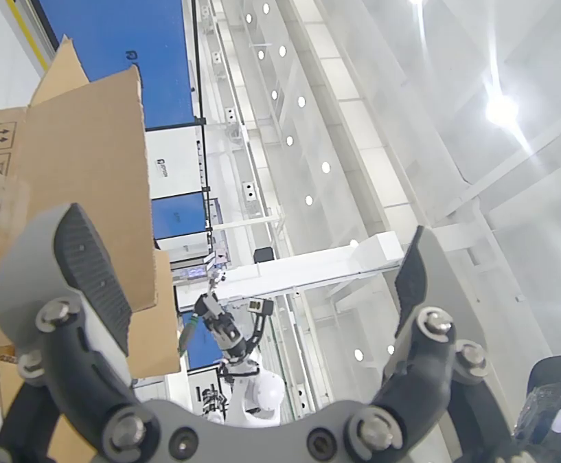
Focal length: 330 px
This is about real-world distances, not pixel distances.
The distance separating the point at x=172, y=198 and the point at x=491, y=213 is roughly 14.3 feet.
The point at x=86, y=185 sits 0.8 feet from the camera.
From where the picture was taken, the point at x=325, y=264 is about 18.9 feet away.
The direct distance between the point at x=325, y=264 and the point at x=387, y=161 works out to 6.8 feet.
